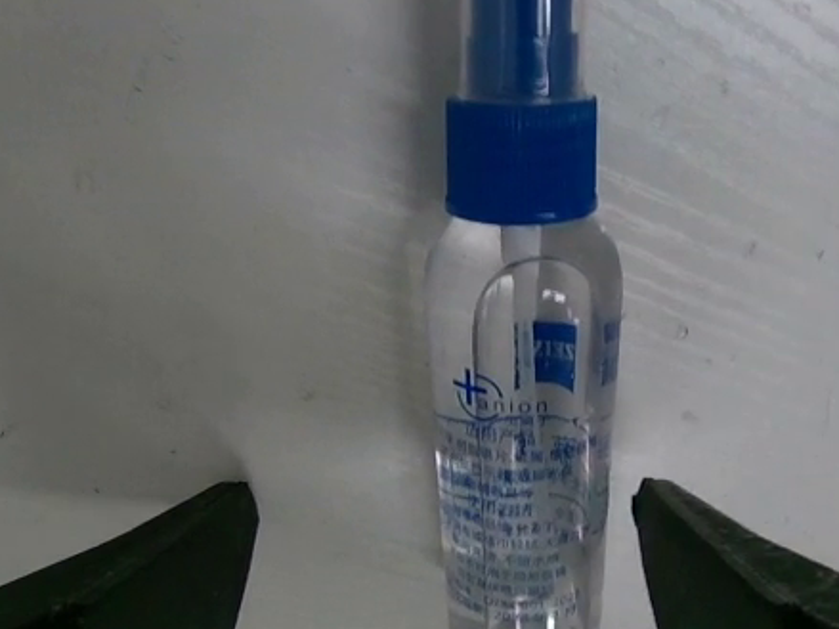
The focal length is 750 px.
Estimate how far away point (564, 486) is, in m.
0.14
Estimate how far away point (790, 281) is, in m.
0.14
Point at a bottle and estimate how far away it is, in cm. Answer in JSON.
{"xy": [524, 278], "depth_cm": 11.4}
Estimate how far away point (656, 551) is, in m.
0.14
